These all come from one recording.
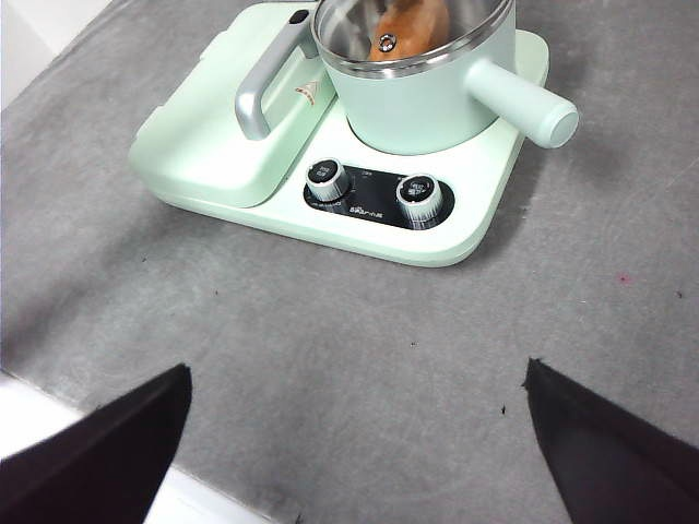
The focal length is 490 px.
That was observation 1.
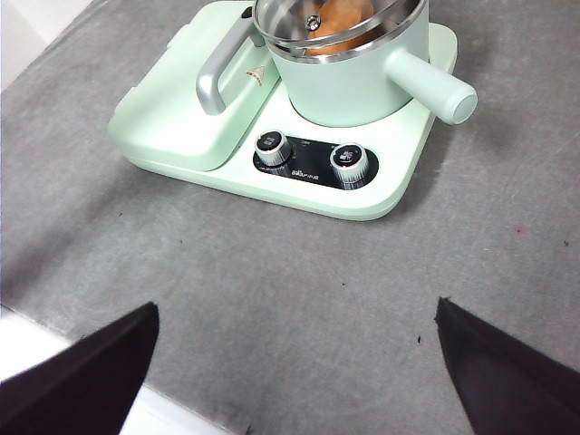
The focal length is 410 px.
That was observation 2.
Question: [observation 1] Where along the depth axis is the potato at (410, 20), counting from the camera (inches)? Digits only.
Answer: 15.1

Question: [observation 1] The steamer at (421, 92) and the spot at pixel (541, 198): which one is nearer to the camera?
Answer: steamer at (421, 92)

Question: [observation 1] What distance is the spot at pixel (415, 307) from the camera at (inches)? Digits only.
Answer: 15.9

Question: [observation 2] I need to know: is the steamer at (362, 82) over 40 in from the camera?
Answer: Nope

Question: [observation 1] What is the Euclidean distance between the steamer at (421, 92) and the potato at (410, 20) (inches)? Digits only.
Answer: 2.6

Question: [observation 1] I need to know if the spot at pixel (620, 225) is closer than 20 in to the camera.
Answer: Yep

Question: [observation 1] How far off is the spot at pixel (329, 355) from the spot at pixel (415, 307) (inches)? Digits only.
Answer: 3.2

